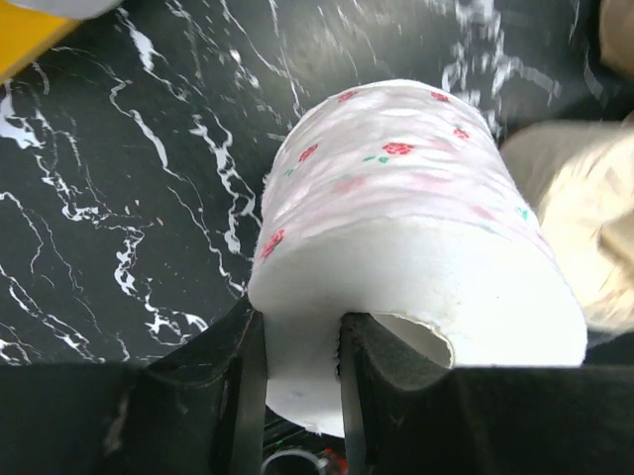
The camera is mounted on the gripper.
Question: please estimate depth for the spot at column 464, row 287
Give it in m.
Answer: 0.099 m.

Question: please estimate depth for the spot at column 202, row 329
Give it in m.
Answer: 0.094 m.

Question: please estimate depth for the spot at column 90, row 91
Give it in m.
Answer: 0.296 m.

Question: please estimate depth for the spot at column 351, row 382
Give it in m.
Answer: 0.099 m.

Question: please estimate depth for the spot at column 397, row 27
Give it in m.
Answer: 0.280 m.

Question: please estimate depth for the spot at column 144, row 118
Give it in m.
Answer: 0.302 m.

